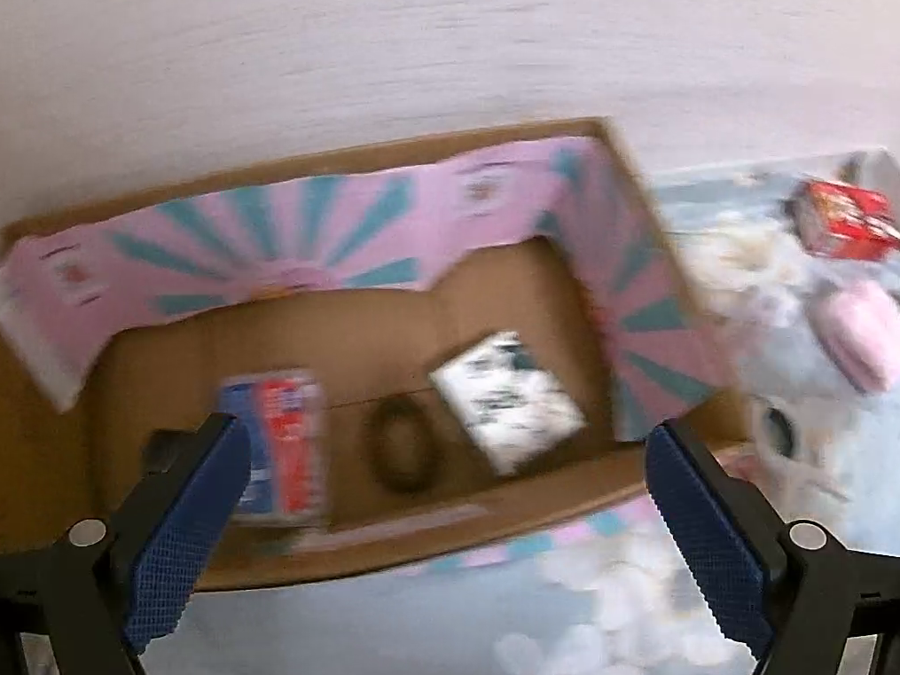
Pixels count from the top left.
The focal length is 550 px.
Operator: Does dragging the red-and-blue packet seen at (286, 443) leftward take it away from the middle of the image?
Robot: Yes
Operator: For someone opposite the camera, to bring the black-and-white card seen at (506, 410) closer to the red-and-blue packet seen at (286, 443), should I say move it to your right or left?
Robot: Right
